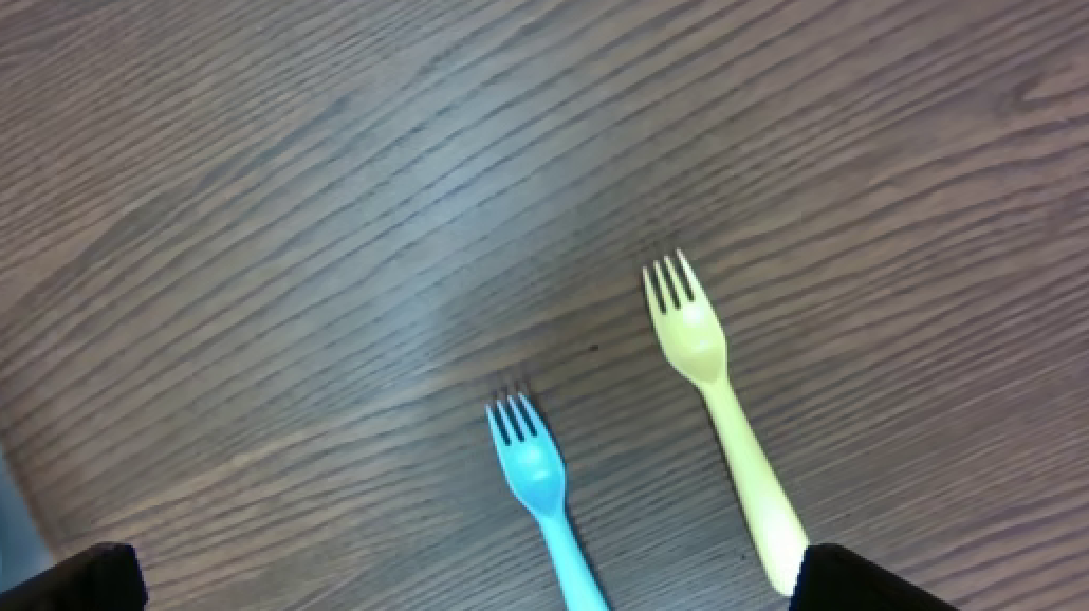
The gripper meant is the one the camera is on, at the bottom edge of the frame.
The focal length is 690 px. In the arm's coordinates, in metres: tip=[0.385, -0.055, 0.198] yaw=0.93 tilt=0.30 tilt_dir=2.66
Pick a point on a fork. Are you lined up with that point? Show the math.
Fork: pixel (527, 449)
Spot straight below the gripper: (483, 352)
Offset right in the picture ≈ 0.019 m
Offset up in the picture ≈ -0.041 m
Picture right, in the arm's axes = (cos(yaw), sin(yaw)) = (cos(0.93), sin(0.93)) = (0.598, 0.802)
Picture up, in the arm's axes = (-sin(yaw), cos(yaw)) = (-0.802, 0.598)
Move = offset right × picture right + offset up × picture up = 0.019 × (0.598, 0.802) + (-0.041) × (-0.802, 0.598) = (0.044, -0.009) m
Target = tip + move = (0.385, -0.055) + (0.044, -0.009) = (0.429, -0.064) m
Distance to move = √(0.044² + (-0.009)²) = 0.045 m
Lined up (within 0.02 m)? 0.045 ≥ 0.02, so no
